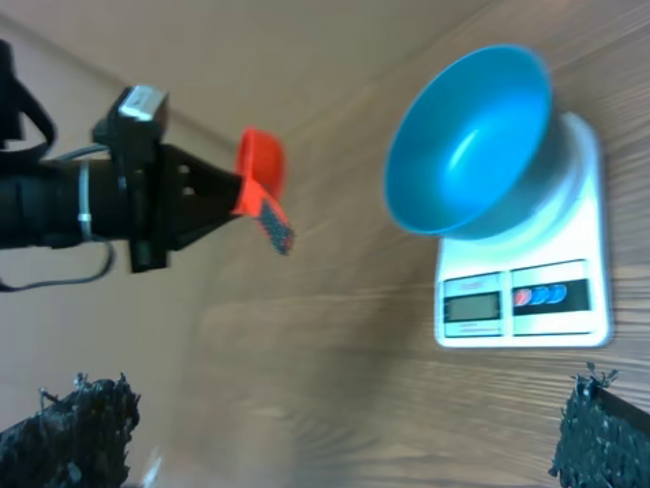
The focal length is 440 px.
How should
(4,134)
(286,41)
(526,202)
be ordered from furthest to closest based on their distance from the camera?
(286,41)
(526,202)
(4,134)

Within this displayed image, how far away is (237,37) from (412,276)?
0.501 metres

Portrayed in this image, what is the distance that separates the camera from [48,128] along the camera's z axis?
30.4 cm

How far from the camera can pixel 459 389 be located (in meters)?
0.393

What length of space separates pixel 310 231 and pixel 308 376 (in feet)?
0.792

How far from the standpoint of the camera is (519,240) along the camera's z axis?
1.153 ft

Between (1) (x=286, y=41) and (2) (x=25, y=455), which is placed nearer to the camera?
(2) (x=25, y=455)

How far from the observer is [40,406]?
83.5cm

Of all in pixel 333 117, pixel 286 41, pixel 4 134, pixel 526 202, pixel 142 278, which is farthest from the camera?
pixel 142 278

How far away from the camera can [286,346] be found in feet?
2.181

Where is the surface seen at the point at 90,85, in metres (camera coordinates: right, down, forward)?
(-0.453, -0.308, 0.881)

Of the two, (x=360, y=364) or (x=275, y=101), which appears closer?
(x=360, y=364)

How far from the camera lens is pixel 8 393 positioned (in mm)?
812

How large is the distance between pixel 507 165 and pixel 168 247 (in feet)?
0.956

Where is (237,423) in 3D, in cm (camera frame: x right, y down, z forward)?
(-13.6, 28.2, 70.6)

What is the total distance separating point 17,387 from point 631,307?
3.113 feet

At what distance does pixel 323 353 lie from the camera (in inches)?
22.89

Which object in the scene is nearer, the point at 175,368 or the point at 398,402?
the point at 398,402

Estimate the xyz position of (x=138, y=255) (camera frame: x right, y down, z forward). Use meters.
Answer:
(-0.130, 0.008, 0.318)

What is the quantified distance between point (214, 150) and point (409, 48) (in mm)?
533

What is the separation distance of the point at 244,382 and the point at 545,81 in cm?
62.1

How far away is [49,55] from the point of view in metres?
0.850

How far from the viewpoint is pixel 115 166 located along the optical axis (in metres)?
0.293
